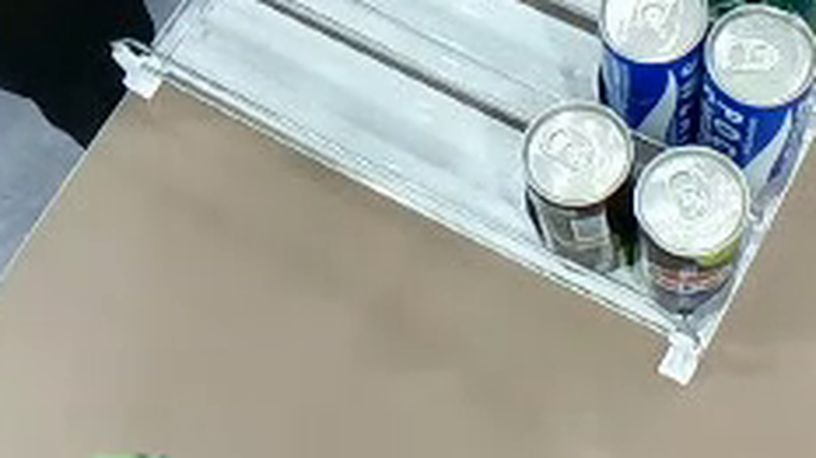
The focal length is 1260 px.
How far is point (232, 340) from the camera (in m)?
0.677
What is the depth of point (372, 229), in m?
0.696
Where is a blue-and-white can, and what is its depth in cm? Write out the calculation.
Position in the image: (653, 8)
Edges: (603, 49), (700, 60)
Span in the image = sqrt((700 - 603)**2 + (60 - 49)**2) = 98 px
Physical span ~ 4.5 cm
Depth = focal length * physical span / span in the image = 1260 * 4.5 / 98 = 57.9 cm
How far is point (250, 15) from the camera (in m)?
0.757
